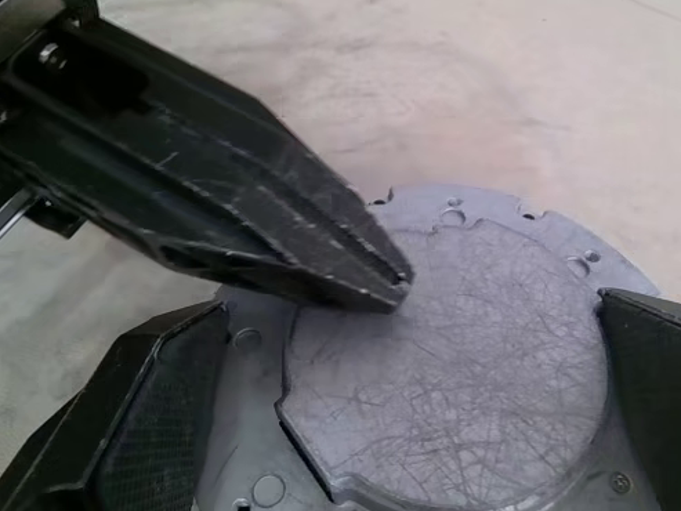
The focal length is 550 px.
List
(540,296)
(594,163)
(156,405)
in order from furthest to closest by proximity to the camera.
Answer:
(594,163) > (540,296) > (156,405)

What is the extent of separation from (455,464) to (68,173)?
7.6 cm

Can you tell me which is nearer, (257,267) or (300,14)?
(257,267)

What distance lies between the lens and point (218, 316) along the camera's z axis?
8.9 centimetres

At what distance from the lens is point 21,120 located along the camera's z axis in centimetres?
9.1

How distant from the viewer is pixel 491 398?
8.9cm

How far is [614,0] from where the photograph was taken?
227 mm

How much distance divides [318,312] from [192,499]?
3.6 centimetres

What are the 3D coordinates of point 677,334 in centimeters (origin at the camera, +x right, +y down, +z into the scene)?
(4.6, 1.1, 7.1)

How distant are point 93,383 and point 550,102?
0.176 metres

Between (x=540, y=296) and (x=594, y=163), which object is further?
(x=594, y=163)

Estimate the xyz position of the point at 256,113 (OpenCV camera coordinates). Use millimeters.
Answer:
(-14, -24, 92)

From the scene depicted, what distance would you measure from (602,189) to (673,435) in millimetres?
109

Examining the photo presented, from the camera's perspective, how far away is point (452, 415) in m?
0.088

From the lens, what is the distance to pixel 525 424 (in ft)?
0.283

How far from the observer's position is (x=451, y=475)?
0.082 meters

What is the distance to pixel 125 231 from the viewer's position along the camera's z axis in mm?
88

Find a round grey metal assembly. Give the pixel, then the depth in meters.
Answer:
(446, 383), 0.091 meters
